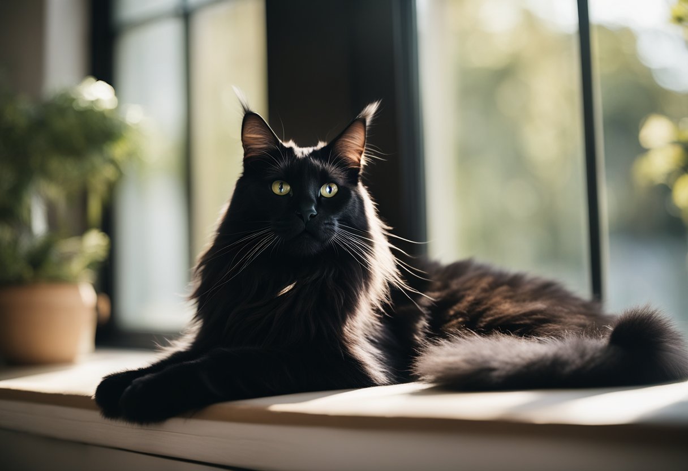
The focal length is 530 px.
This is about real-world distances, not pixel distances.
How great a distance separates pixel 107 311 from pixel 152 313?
0.40 meters

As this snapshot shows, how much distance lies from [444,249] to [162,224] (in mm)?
1606

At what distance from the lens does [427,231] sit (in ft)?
7.06

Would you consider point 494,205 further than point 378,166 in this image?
Yes

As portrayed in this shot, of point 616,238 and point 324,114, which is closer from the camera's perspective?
point 324,114

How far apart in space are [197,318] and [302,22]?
1.36 m

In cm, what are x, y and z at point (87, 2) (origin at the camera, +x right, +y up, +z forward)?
(-147, 134, 306)

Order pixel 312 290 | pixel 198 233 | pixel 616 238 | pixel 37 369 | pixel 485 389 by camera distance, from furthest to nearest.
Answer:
pixel 616 238, pixel 198 233, pixel 37 369, pixel 312 290, pixel 485 389

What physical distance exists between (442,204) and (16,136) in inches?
95.4

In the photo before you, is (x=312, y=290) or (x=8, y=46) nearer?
(x=312, y=290)

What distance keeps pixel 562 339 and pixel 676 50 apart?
1892mm

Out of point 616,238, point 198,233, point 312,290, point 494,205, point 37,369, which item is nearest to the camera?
point 312,290

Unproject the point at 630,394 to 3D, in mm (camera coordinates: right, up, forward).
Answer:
(486, -270, 907)

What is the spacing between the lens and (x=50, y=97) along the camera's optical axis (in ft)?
8.59

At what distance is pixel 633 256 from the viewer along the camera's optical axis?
14.6ft

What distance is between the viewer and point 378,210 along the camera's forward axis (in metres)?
2.03

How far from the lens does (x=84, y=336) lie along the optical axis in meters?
2.19

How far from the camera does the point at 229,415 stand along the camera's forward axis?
0.96 meters

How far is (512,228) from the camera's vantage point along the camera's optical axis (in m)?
6.62

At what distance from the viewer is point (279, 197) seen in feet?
3.93

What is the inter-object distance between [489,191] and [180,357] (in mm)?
5840

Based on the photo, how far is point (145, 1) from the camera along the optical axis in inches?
119

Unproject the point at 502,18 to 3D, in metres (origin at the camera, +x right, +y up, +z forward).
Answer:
(1.87, 2.56, 6.31)
